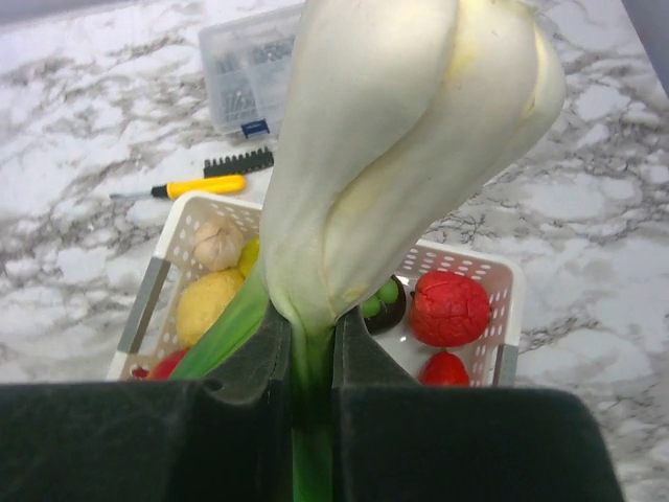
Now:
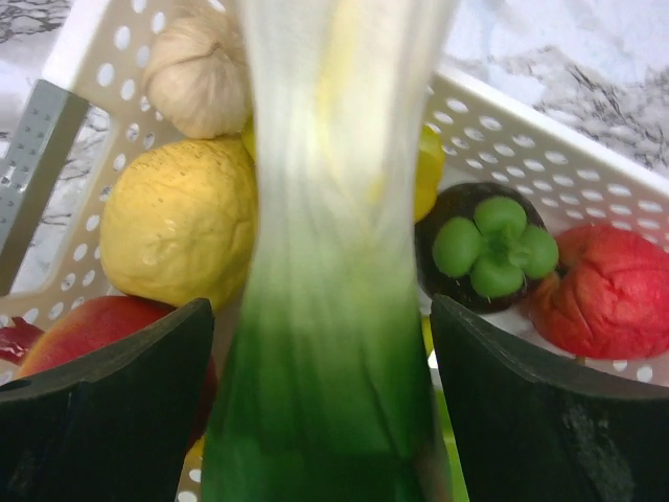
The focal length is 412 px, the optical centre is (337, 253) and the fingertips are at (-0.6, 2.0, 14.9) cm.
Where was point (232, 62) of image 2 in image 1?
[227, 235]
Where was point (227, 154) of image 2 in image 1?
[229, 274]
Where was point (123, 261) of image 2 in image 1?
[187, 329]
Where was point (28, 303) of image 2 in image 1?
[143, 361]
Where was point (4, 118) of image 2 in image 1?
[123, 285]
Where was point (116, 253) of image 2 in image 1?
[184, 326]
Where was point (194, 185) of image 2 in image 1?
[215, 289]
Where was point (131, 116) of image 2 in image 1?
[187, 268]
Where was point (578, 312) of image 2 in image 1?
[418, 316]
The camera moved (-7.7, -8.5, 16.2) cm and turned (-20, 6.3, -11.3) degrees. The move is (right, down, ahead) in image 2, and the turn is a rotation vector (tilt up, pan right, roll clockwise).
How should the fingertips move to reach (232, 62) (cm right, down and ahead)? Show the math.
In image 1: (227, 235)
Lens distortion: small
With the camera's turn undone = (227, 235) rotated by (20, -6.3, 11.3) degrees = (186, 49)
Parallax in x = 186 - 232 = -46 px
Pixels from centre = 186 - 337 = -151 px
Depth = (focal length * move right - pixels from centre * move ahead) / parallax = (412 * (-7.7) - (-151) * 16.2) / (-46) = (-3172.4 - (-2446.2)) / (-46) = -726.2 / (-46) = 15.8 cm
Right of the camera = (x - centre x) * depth / focal length = (232 - 337) * 15.8 / 412 = -4.0 cm
Down from the camera = (y - centre y) * depth / focal length = (62 - 253) * 15.8 / 412 = -7.3 cm
From the fingertips = (right, down, depth) - fingertips = (-4.0, -7.3, 15.8) - (-0.6, 2.0, 14.9) = (-3.4, -9.3, 0.9) cm
Between the fingers? no
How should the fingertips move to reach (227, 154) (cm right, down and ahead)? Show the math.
In image 1: (229, 274)
Lens distortion: small
With the camera's turn undone = (229, 274) rotated by (20, -6.3, 11.3) degrees = (184, 96)
Parallax in y = 96 - 154 = -58 px
Pixels from centre = 96 - 253 = -157 px
Depth = (focal length * move down - pixels from centre * move ahead) / parallax = (412 * (-8.5) - (-157) * 16.2) / (-58) = (-3502 - (-2543.4)) / (-58) = -958.6 / (-58) = 16.5 cm
Right of the camera = (x - centre x) * depth / focal length = (227 - 337) * 16.5 / 412 = -4.4 cm
Down from the camera = (y - centre y) * depth / focal length = (154 - 253) * 16.5 / 412 = -4.0 cm
From the fingertips = (right, down, depth) - fingertips = (-4.4, -4.0, 16.5) - (-0.6, 2.0, 14.9) = (-3.8, -6.0, 1.6) cm
Between the fingers? no
